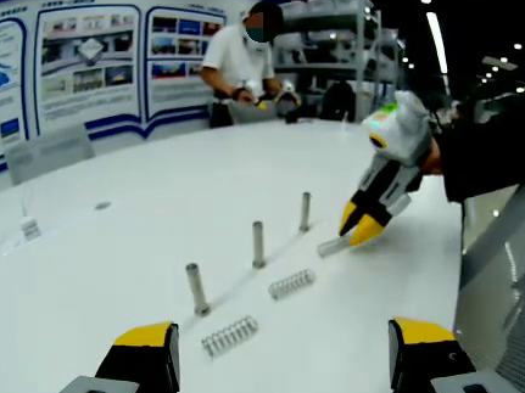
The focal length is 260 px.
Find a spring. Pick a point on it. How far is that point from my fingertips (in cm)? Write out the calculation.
Where the fingertips would meet: at (287, 325), depth ≈ 11.6 cm
Spring: at (297, 281), depth ≈ 27.8 cm
Forward = object depth - fingertip depth = 27.8 - 11.6 = 16.2 cm
Right of the fingertips ≈ 1.7 cm
Down from the fingertips ≈ 2.8 cm
Distance = √(forward² + right² + down²) = √(16.2² + 1.7² + 2.8²) = 16.5 cm
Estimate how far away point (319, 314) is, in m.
0.237
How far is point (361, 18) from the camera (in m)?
1.785
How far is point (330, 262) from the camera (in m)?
0.315
